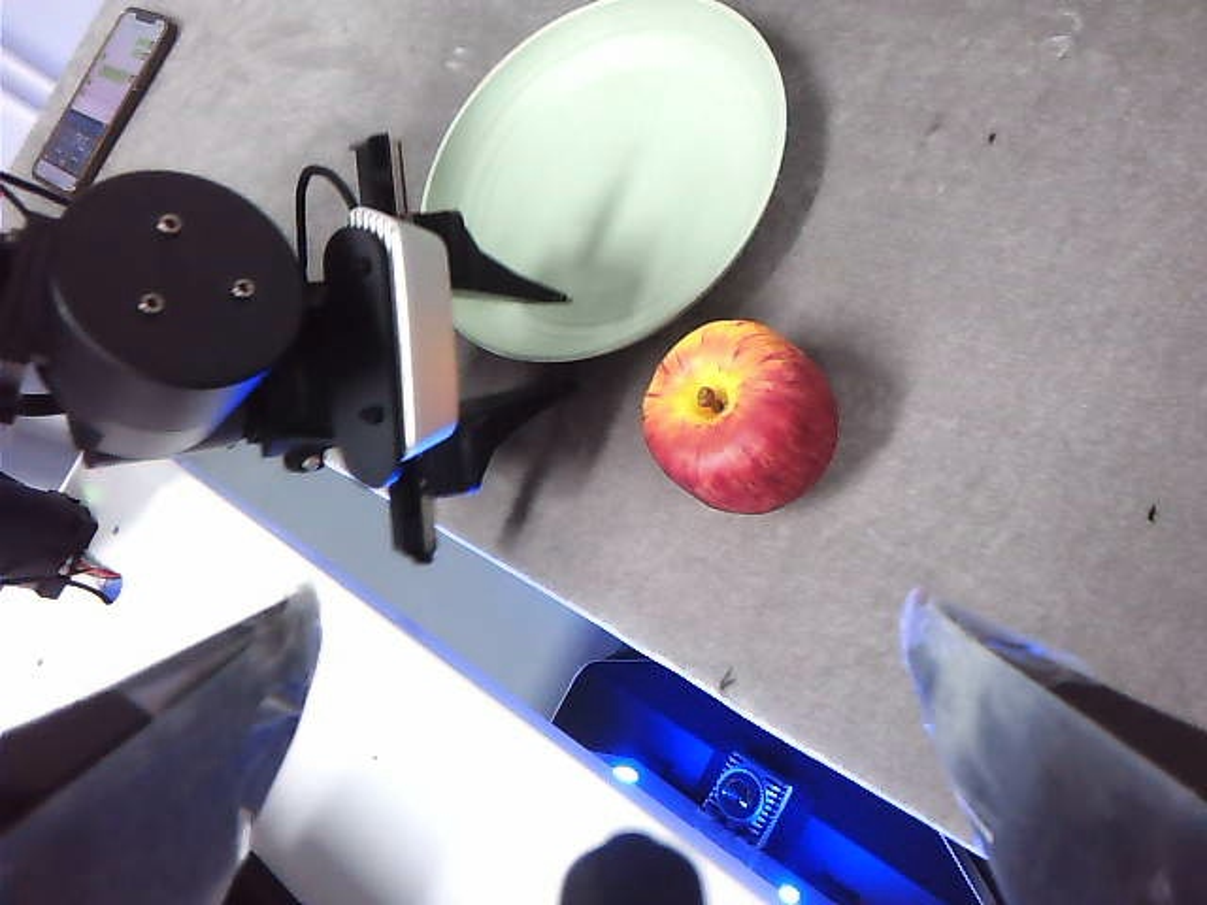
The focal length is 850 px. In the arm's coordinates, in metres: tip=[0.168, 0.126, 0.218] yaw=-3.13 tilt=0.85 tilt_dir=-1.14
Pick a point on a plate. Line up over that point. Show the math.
Plate: at (610, 161)
Spot straight below the gripper: (847, 720)
Error right in the image ≈ -0.095 m
Error up in the image ≈ 0.279 m
Image right, in the arm's axes = (cos(yaw), sin(yaw)) = (cos(-3.13), sin(-3.13)) = (-1.000, -0.012)
Image up, in the arm's axes = (-sin(yaw), cos(yaw)) = (0.012, -1.000)
Move = error right · image right + error up · image up = -0.095 · (-1.000, -0.012) + 0.279 · (0.012, -1.000) = (0.098, -0.278) m
Target = tip + move = (0.168, 0.126) + (0.098, -0.278) = (0.266, -0.152) m
Distance to move = √(0.098² + (-0.278)²) = 0.295 m
Lined up before the move (within 0.02 m)? 0.295 ≥ 0.02, so no
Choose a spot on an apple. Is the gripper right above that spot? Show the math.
Apple: at (740, 413)
Spot straight below the gripper: (847, 720)
Error right in the image ≈ -0.017 m
Error up in the image ≈ 0.097 m
Image right, in the arm's axes = (cos(yaw), sin(yaw)) = (cos(-3.13), sin(-3.13)) = (-1.000, -0.012)
Image up, in the arm's axes = (-sin(yaw), cos(yaw)) = (0.012, -1.000)
Move = error right · image right + error up · image up = -0.017 · (-1.000, -0.012) + 0.097 · (0.012, -1.000) = (0.018, -0.097) m
Target = tip + move = (0.168, 0.126) + (0.018, -0.097) = (0.186, 0.029) m
Distance to move = √(0.018² + (-0.097)²) = 0.099 m
Lined up (within 0.02 m)? 0.099 ≥ 0.02, so no
